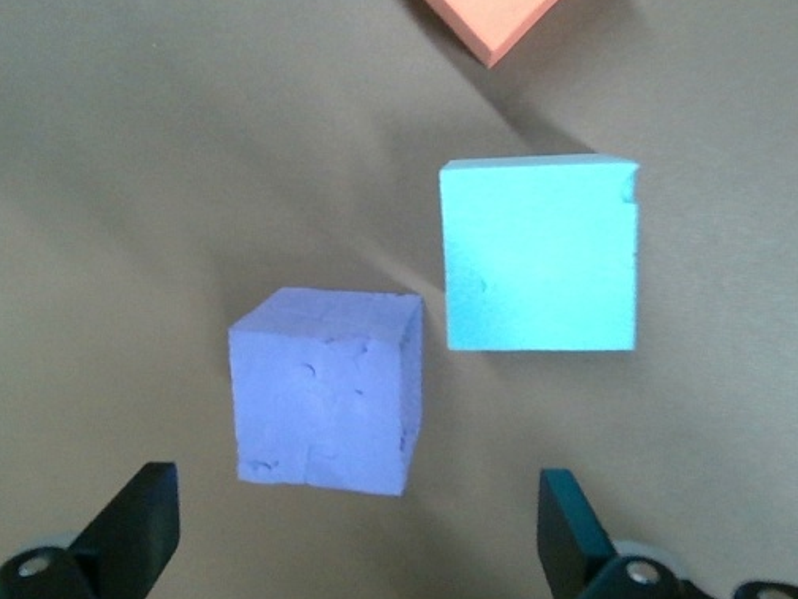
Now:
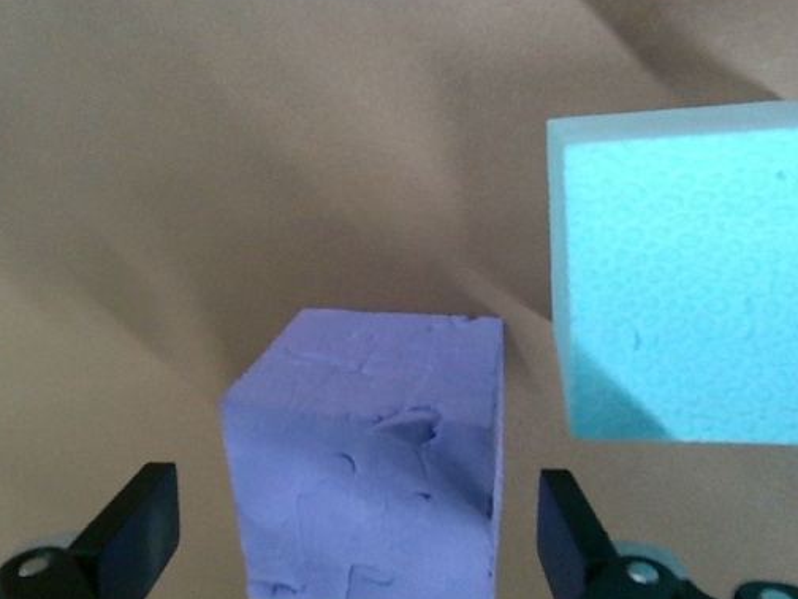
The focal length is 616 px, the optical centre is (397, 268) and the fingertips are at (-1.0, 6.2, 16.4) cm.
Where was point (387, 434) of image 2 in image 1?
[336, 349]
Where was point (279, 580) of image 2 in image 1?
[260, 460]
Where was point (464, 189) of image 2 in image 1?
[396, 206]
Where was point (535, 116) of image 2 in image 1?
[443, 158]
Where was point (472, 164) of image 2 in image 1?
[401, 188]
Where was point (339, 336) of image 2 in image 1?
[307, 301]
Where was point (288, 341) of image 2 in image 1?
[272, 302]
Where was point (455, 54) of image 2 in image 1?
[391, 116]
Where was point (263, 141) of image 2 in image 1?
[260, 168]
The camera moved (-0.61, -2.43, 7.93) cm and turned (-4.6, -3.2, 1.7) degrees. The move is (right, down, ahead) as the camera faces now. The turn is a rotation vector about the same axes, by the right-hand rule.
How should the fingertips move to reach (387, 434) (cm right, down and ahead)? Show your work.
In image 1: (336, 349)
Lens distortion: small
Without the rotation = (336, 349) rotated by (4.6, 3.2, -1.7) degrees = (373, 300)
Disparity in y = 300 - 434 = -134 px
Pixels from centre = 300 - 268 = 32 px
Depth = (focal length * move down - pixels from centre * move ahead) / disparity = (616 * (-2.43) - 32 * 7.93) / (-134) = (-1496.88 - 253.76) / (-134) = -1750.64 / (-134) = 13.1 cm
Right of the camera = (x - centre x) * depth / focal length = (387 - 397) * 13.1 / 616 = -0.2 cm
Down from the camera = (y - centre y) * depth / focal length = (434 - 268) * 13.1 / 616 = 3.5 cm
Offset = (right, down, depth) - fingertips = (-0.2, 3.5, 13.1) - (-1.0, 6.2, 16.4) = (0.8, -2.7, -3.3) cm
Would the fingertips close on that exact spot? no
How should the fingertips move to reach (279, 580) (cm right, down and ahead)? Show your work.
In image 1: (260, 460)
Lens distortion: small
Without the rotation = (260, 460) rotated by (4.6, 3.2, -1.7) degrees = (303, 409)
Disparity in y = 409 - 580 = -171 px
Pixels from centre = 409 - 268 = 141 px
Depth = (focal length * move down - pixels from centre * move ahead) / disparity = (616 * (-2.43) - 141 * 7.93) / (-171) = (-1496.88 - 1118.13) / (-171) = -2615.01 / (-171) = 15.3 cm
Right of the camera = (x - centre x) * depth / focal length = (279 - 397) * 15.3 / 616 = -2.9 cm
Down from the camera = (y - centre y) * depth / focal length = (580 - 268) * 15.3 / 616 = 7.7 cm
Offset = (right, down, depth) - fingertips = (-2.9, 7.7, 15.3) - (-1.0, 6.2, 16.4) = (-1.9, 1.5, -1.1) cm
Would the fingertips close on that exact spot? maybe
